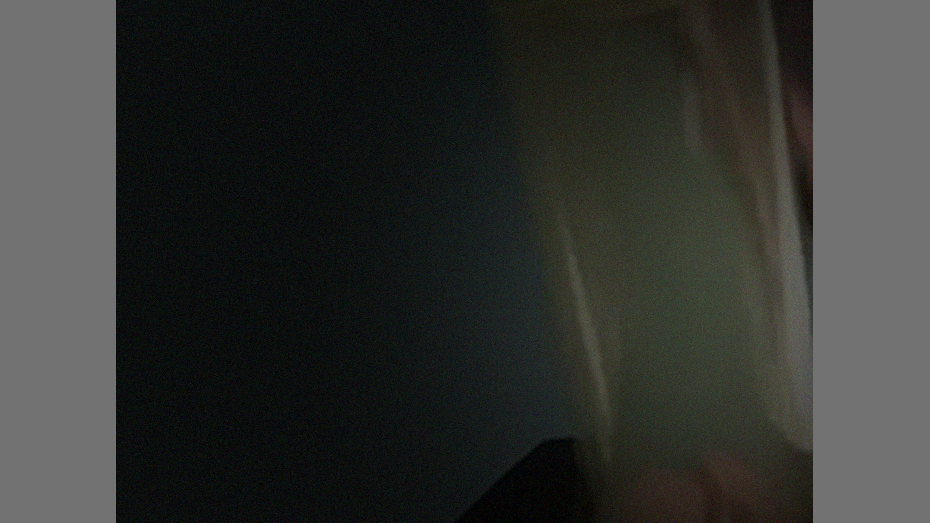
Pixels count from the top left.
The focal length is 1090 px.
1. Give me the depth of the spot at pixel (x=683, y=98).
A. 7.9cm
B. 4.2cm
A.
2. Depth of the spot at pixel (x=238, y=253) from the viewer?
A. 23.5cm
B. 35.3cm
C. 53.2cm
B.
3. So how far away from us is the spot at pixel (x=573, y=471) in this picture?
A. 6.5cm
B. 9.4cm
B.
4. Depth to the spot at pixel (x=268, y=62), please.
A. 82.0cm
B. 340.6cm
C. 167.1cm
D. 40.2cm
D.
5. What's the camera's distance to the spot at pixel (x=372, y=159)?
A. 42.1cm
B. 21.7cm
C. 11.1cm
A.
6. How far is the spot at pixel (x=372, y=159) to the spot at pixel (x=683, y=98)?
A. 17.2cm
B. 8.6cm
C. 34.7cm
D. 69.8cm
C.
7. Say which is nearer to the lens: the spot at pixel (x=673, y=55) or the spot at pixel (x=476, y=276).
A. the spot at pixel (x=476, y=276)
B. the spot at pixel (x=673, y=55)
B.
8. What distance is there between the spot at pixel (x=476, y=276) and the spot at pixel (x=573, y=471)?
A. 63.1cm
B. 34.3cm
B.
